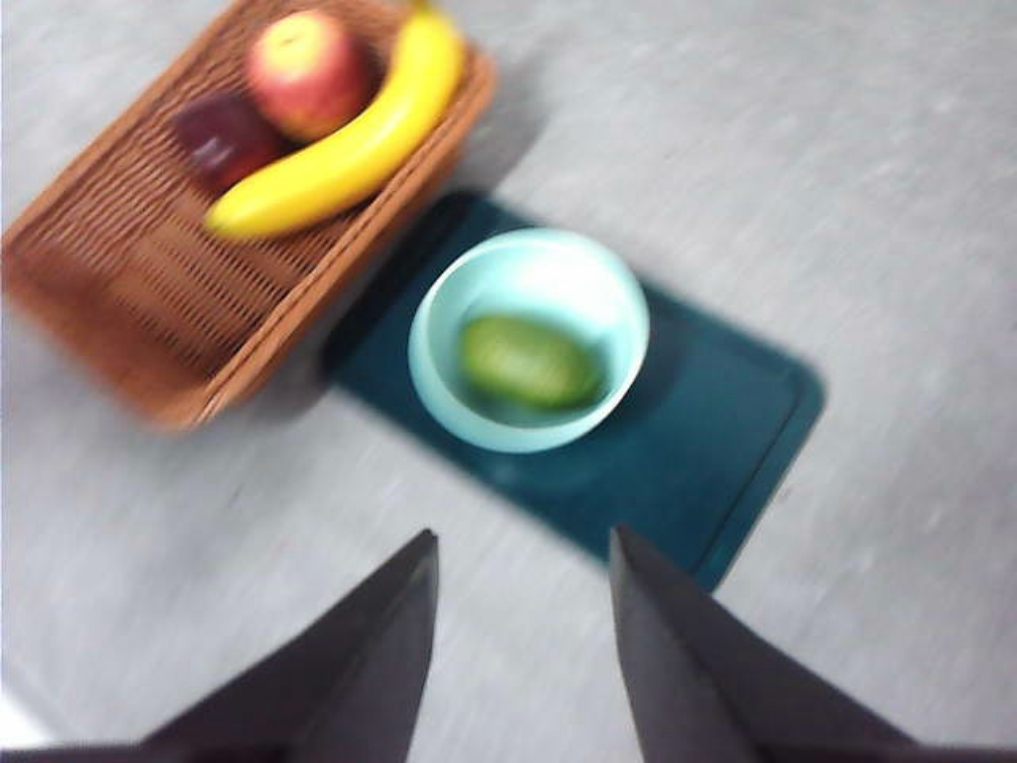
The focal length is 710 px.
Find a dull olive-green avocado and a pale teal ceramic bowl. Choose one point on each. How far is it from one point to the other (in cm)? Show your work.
Dull olive-green avocado: at (517, 358), depth ~ 37.0 cm
Pale teal ceramic bowl: at (556, 277), depth ~ 40.5 cm
Gap in the image plane ~ 5.2 cm
Depth gap = 40.5 - 37.0 = 3.5 cm
Total distance = sqrt(gap in the image plane**2 + depth gap**2) = sqrt(5.2**2 + 3.5**2) = 6.3 cm
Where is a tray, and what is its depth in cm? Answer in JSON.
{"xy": [707, 429], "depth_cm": 39.9}
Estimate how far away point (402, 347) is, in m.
0.44
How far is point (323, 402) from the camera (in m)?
0.44
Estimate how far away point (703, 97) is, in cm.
47.7
